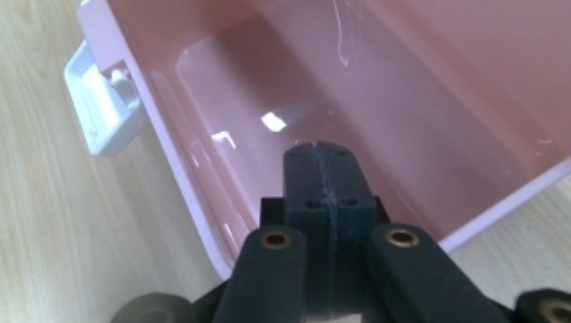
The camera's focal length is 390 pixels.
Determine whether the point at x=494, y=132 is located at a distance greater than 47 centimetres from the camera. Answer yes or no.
No
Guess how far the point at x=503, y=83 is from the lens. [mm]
213
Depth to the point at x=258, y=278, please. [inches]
2.4
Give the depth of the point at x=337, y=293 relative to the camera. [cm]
8.2
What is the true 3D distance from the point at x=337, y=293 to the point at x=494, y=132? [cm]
18.1
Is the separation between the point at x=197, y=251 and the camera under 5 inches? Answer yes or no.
No
